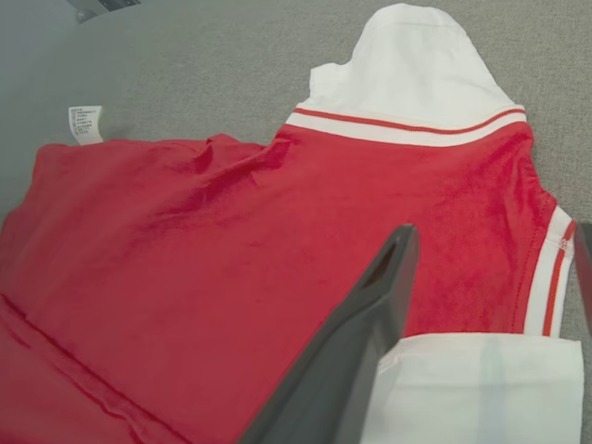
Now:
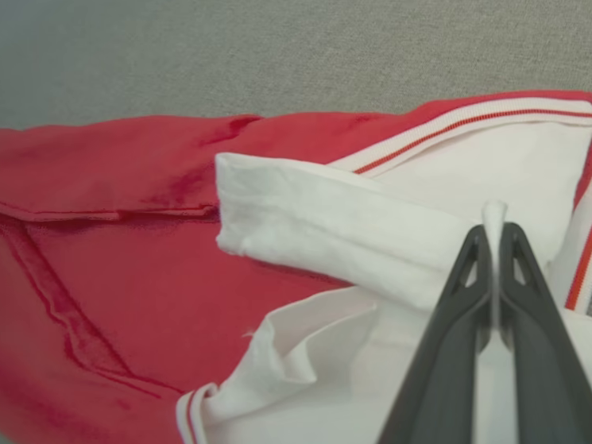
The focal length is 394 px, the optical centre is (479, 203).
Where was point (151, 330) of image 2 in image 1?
[203, 407]
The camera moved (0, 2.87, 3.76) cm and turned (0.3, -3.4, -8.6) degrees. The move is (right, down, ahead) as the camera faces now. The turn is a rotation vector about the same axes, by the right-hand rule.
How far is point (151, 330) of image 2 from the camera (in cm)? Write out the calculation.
Same point in image 1: (203, 407)
Lens distortion: too large to triangulate
Depth by eye ≈ 17.0 cm
